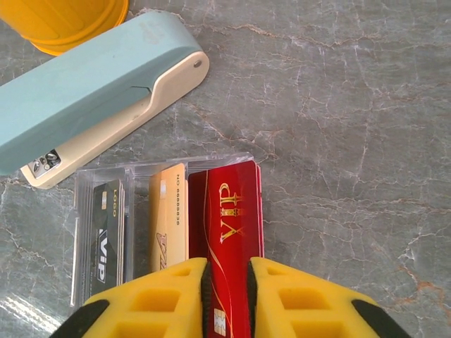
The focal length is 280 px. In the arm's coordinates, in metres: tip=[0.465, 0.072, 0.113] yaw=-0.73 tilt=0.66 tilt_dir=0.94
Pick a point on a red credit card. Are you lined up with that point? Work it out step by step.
Red credit card: at (224, 198)
Going straight down, the gripper lands at: (235, 258)
Offset right in the picture ≈ -0.005 m
Offset up in the picture ≈ 0.026 m
Picture right, in the arm's axes = (cos(yaw), sin(yaw)) = (cos(-0.73), sin(-0.73)) = (0.745, -0.667)
Picture up, in the arm's axes = (-sin(yaw), cos(yaw)) = (0.667, 0.745)
Move = offset right × picture right + offset up × picture up = -0.005 × (0.745, -0.667) + 0.026 × (0.667, 0.745) = (0.014, 0.023) m
Target = tip + move = (0.465, 0.072) + (0.014, 0.023) = (0.479, 0.095) m
Length of the move = √(0.014² + 0.023²) = 0.027 m
Lined up (within 0.02 m)? 0.027 ≥ 0.02, so no
